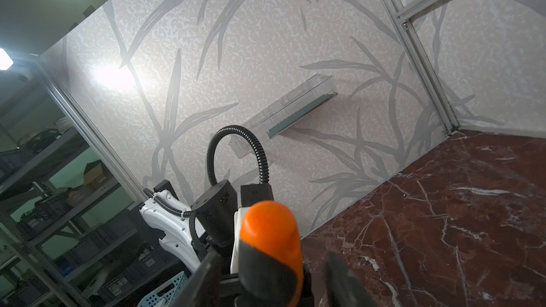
Compute the displacement from the fingertips to the orange-and-black screwdriver seen at (272,221) in the end-effector frame.

Right 2mm / up 29mm / back 6mm.

